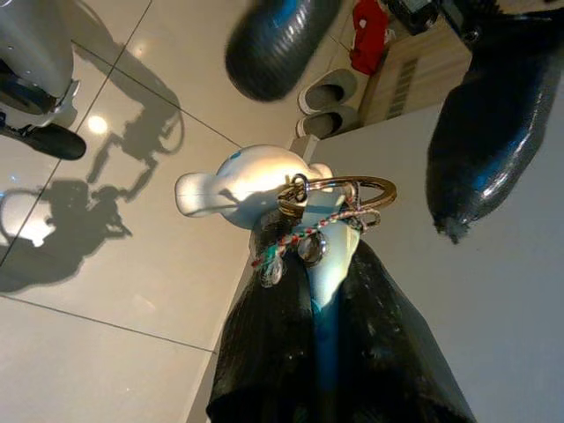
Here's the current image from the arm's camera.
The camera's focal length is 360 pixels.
With point <476, 204> as zero, what's the depth of point <50, 161>?
Options: 23.5 inches | 11.3 inches | 34.0 inches | 16.3 inches
23.5 inches
Point <57, 359> further away than point <321, 293>?
Options: No | Yes
Yes
Camera distance of point <346, 273>?
Options: 4.8 inches | 2.8 inches
2.8 inches
Tell me whether point <375, 50> is closer to the camera than point <151, 273>.
Options: No | Yes
No
Tell me the distance between point <476, 204> and point <151, 273>.
Options: 8.4 inches | 4.4 inches | 16.0 inches | 30.6 inches
30.6 inches
Not the pixel distance, the real one: how far is point <50, 161> from point <57, 359>?
Options: 1.8 inches | 7.5 inches | 15.0 inches | 3.7 inches
15.0 inches
